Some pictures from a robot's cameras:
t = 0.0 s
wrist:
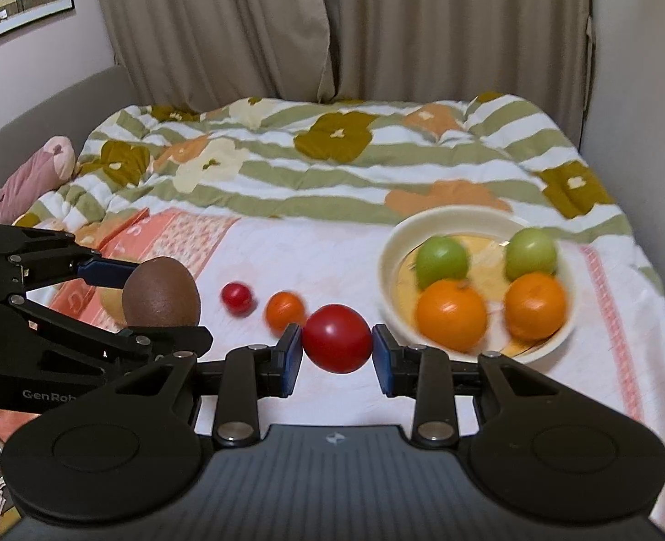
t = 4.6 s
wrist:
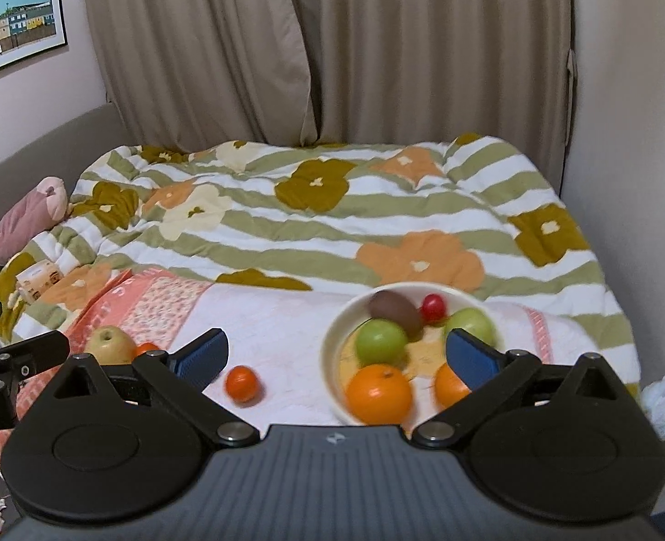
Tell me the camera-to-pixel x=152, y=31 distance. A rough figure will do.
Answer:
The camera is 113 centimetres from pixel x=152, y=31.
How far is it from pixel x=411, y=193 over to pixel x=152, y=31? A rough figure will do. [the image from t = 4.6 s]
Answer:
Somewhere around 139 centimetres.
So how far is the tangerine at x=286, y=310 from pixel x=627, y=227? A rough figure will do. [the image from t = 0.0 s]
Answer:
Roughly 70 centimetres.
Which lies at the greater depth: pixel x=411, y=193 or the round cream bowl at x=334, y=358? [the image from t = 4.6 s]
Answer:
Pixel x=411, y=193 sits farther back.
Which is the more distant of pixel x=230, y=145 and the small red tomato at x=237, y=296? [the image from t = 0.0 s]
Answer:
Pixel x=230, y=145, by depth.
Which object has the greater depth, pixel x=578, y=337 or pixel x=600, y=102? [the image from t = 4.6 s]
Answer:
Pixel x=600, y=102, I'd say.
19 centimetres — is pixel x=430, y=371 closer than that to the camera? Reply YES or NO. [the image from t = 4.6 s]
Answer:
NO.
